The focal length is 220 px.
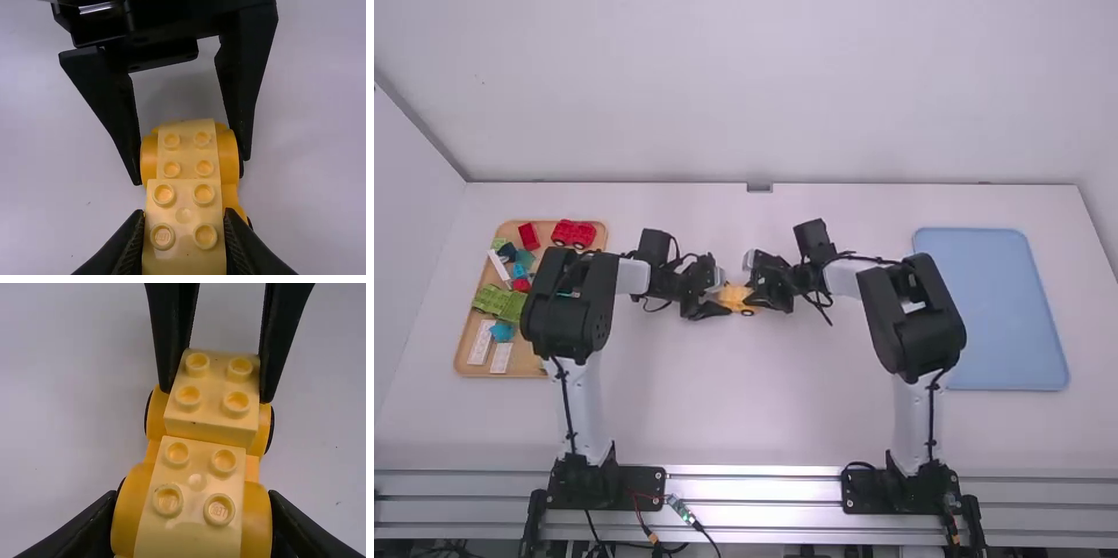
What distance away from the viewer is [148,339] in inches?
6.79

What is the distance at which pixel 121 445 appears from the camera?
0.411ft

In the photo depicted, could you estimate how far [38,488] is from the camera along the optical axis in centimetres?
11.3

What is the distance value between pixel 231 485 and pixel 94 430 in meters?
0.090

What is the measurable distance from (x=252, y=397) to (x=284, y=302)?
0.108ft

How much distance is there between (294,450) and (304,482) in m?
0.018

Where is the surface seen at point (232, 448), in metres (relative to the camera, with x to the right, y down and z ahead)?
(0.017, 0.009, 0.082)

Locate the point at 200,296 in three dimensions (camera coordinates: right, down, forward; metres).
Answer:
(0.011, -0.115, 0.203)

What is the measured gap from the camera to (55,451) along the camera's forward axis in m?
0.123

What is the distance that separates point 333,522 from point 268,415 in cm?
6.0

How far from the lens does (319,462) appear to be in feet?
0.393

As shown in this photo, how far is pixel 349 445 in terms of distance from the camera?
125mm

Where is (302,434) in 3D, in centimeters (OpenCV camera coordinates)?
(6.6, 0.7, 12.9)

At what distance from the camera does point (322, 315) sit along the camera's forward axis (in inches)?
7.43

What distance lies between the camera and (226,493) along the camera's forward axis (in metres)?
0.075

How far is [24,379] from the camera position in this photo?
151 mm

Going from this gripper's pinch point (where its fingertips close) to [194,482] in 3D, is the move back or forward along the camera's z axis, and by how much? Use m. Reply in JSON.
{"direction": "back", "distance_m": 0.018}

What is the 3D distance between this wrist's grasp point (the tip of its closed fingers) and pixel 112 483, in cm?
4.4

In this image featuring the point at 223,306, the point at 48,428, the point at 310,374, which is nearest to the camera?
the point at 48,428

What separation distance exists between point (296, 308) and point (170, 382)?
0.163 ft

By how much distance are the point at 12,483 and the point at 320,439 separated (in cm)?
16.9

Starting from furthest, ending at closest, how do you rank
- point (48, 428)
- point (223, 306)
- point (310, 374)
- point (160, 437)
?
1. point (223, 306)
2. point (310, 374)
3. point (48, 428)
4. point (160, 437)

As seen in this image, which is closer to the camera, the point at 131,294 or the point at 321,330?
the point at 321,330

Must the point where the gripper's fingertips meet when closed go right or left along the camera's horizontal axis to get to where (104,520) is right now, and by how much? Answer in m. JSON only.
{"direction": "left", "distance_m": 0.030}

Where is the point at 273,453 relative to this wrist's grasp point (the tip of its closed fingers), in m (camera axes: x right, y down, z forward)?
(0.046, -0.018, 0.028)

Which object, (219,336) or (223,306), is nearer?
(219,336)

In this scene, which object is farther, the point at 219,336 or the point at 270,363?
the point at 219,336
